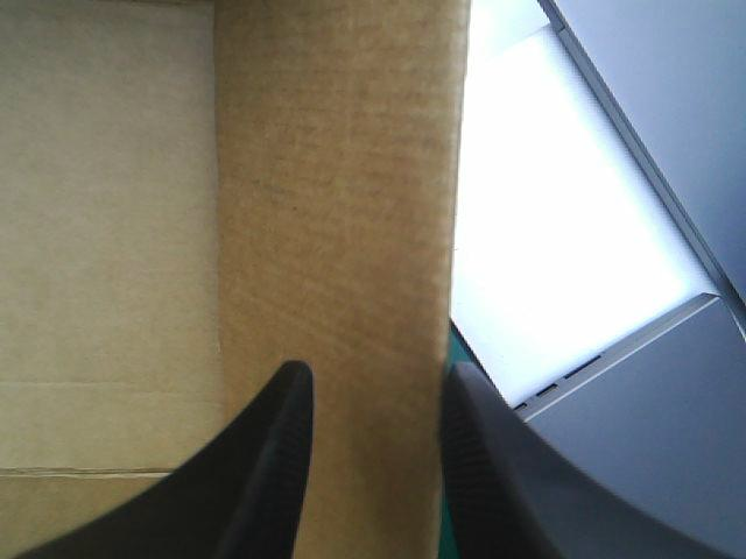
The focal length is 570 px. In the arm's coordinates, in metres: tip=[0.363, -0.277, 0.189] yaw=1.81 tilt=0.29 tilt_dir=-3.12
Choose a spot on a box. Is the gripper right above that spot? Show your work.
Box: pixel (159, 276)
Going straight down, the gripper lands at: (375, 389)
Offset right in the image ≈ -0.077 m
Offset up in the image ≈ 0.013 m
Image right, in the arm's axes = (cos(yaw), sin(yaw)) = (cos(1.81), sin(1.81)) = (-0.237, 0.972)
Image up, in the arm's axes = (-sin(yaw), cos(yaw)) = (-0.972, -0.237)
Move = offset right * image right + offset up * image up = -0.077 * (-0.237, 0.972) + 0.013 * (-0.972, -0.237) = (0.006, -0.078) m
New position = tip + move = (0.363, -0.277) + (0.006, -0.078) = (0.369, -0.355) m
Distance to move = sqrt(0.006^2 + (-0.078)^2) = 0.078 m
Lined up (within 0.02 m)? 0.078 >= 0.02, so no
